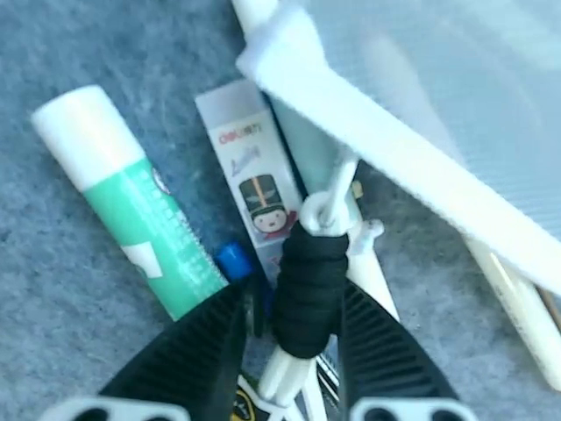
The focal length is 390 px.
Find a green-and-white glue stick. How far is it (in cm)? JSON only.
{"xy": [82, 129], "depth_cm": 9.5}
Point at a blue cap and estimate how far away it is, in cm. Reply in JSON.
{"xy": [232, 259], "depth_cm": 11.7}
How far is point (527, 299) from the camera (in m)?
0.12
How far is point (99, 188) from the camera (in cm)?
9.9
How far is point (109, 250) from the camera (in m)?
0.12
